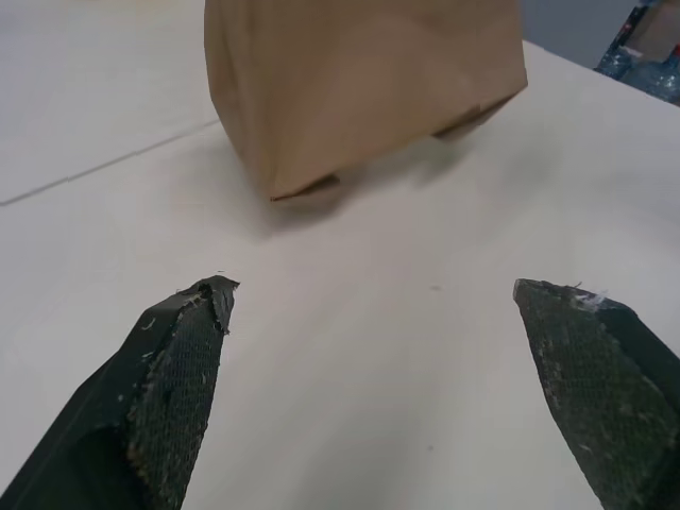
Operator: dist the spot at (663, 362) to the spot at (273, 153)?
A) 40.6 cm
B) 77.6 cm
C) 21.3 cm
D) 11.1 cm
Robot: C
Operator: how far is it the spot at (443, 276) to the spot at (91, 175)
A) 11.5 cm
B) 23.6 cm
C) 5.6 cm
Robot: B
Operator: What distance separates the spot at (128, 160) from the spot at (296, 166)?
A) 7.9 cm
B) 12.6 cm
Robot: B
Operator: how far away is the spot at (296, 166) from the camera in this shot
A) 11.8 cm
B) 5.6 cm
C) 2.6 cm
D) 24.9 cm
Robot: D
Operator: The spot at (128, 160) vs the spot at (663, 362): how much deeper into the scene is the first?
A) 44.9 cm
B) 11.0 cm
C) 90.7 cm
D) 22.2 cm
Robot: D
